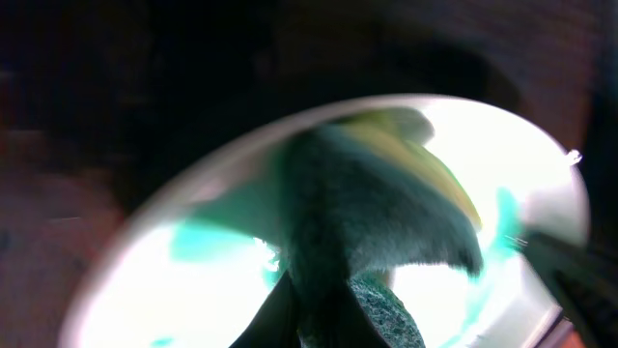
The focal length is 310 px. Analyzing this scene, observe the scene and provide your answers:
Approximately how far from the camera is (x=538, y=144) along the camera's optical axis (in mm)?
119

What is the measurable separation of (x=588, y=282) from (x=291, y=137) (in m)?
0.123

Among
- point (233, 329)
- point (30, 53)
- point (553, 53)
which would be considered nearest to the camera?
point (30, 53)

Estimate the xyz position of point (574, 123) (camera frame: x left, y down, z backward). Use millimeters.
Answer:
(-104, -20, -123)

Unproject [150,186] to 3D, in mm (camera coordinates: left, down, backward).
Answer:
(48, 3, -92)

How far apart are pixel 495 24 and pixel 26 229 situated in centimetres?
15.4

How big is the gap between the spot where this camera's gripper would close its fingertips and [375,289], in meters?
0.021

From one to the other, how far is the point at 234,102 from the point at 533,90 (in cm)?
10.4

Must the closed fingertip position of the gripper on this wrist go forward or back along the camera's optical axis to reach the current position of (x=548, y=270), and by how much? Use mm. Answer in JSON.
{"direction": "forward", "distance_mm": 37}

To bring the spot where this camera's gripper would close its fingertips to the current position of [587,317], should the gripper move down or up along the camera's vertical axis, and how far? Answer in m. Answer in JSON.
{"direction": "down", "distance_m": 0.023}

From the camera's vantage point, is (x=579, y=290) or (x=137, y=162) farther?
(x=579, y=290)

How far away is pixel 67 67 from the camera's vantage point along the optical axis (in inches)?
2.95

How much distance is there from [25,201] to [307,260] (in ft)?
0.263

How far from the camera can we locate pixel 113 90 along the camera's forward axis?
0.261 feet

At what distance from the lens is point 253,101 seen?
8.9 cm

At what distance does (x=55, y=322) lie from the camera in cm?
10.6

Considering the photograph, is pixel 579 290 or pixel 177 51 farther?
pixel 579 290

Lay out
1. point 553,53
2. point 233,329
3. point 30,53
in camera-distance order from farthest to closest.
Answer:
point 233,329 > point 553,53 > point 30,53

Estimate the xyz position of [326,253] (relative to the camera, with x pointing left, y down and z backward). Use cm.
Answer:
(-0.4, 2.0, -8.0)

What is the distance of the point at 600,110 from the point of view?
0.405ft

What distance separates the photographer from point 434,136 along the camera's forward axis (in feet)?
0.348

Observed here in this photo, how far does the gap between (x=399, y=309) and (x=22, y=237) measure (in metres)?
0.116

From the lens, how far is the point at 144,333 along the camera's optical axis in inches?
4.64

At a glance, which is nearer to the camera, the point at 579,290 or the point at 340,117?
the point at 340,117

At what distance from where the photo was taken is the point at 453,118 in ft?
0.341

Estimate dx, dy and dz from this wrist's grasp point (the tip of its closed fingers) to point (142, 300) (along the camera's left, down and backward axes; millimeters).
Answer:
(59, 11, -15)

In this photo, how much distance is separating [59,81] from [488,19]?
4.74 inches
